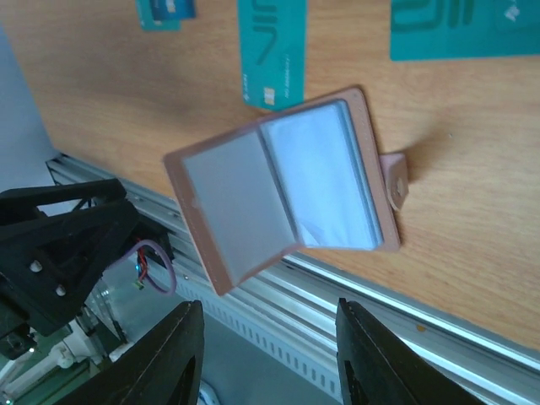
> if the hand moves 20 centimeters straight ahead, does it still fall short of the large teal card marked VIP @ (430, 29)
no
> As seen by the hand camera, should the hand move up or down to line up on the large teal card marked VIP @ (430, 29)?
up
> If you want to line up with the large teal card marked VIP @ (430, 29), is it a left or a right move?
right
